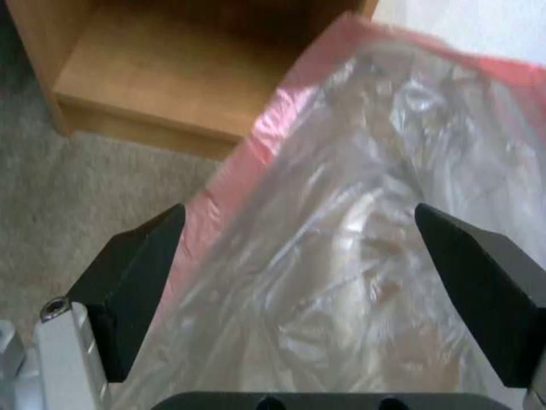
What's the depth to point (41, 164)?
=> approximately 40.7 centimetres
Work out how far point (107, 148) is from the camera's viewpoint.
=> approximately 44.1 centimetres
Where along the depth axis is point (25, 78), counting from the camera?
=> approximately 45.2 centimetres
